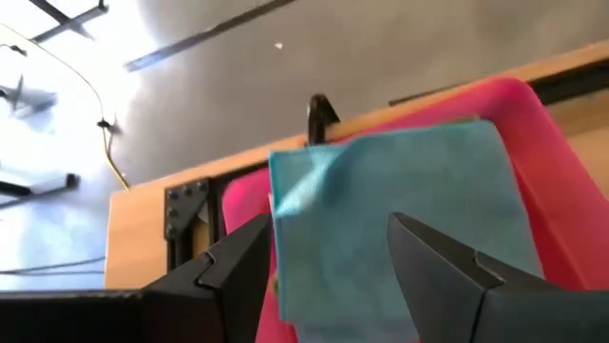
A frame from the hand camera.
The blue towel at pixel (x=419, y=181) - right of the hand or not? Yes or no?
Yes.
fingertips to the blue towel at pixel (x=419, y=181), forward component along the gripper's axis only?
~4.5 inches.
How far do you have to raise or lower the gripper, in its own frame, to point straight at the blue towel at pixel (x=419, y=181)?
1.1 inches down.
